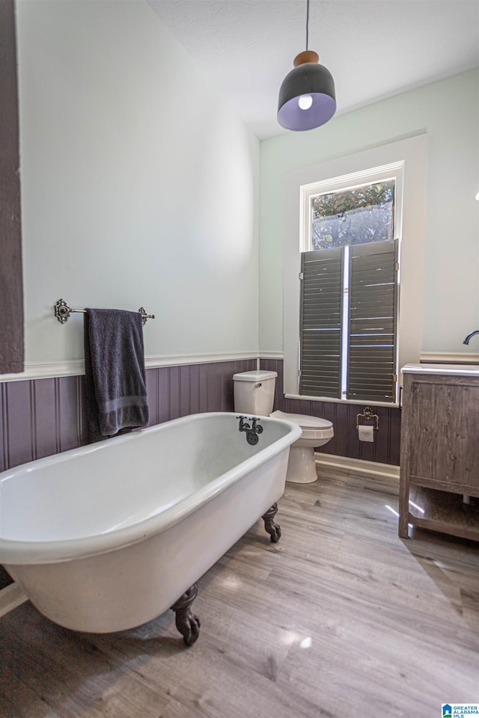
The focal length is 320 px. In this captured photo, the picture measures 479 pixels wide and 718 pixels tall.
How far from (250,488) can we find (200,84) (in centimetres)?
259

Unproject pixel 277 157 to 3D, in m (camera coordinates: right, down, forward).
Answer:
(0.34, -1.81, 2.84)

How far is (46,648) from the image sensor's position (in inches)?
42.4

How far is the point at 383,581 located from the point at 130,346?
160cm

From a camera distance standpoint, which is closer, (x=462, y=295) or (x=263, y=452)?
(x=263, y=452)

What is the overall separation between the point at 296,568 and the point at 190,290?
1719mm

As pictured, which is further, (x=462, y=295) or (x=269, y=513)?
(x=462, y=295)

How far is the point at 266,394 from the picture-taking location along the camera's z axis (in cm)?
253

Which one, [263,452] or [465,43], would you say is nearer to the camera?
[263,452]

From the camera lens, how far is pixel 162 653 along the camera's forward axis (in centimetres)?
105

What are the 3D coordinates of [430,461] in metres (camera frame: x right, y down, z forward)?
(0.98, 0.53, 1.62)

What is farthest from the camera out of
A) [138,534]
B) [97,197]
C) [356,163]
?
[356,163]

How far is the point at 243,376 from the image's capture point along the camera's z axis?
242cm

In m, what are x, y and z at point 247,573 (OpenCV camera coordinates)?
(0.04, 0.97, 1.43)

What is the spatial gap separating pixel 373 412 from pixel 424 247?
125 centimetres

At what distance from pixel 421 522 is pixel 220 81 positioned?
3.08m

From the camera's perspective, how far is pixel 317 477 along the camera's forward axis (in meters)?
2.45

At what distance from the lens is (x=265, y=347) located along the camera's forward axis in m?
2.96

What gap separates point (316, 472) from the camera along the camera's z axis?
249 centimetres

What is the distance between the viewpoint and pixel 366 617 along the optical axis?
1.20 m

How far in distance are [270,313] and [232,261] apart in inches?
24.1

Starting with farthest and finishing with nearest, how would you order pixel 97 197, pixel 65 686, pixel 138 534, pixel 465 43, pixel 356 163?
pixel 356 163
pixel 465 43
pixel 97 197
pixel 65 686
pixel 138 534

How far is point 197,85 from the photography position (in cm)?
216
